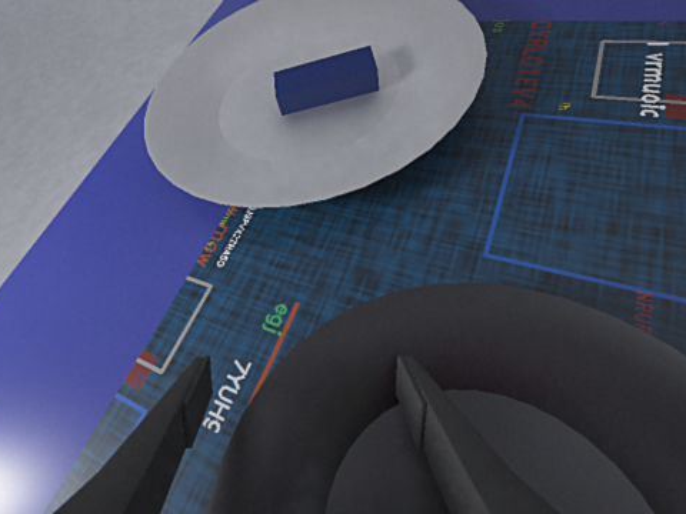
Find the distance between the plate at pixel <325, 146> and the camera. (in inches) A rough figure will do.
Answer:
9 inches
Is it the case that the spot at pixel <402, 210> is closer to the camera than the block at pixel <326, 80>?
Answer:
yes
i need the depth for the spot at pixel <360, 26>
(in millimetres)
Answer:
282 millimetres
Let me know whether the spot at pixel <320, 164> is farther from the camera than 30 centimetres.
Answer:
no
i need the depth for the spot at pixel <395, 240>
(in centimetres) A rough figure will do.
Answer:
19 centimetres
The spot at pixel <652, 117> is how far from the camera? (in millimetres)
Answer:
209 millimetres
